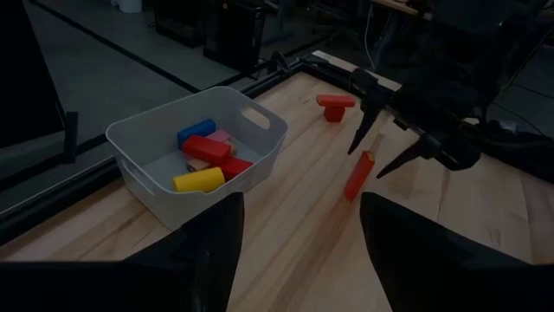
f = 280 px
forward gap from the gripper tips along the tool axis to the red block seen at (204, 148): 273 mm
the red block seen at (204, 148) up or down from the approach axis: Down
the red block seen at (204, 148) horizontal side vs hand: Left
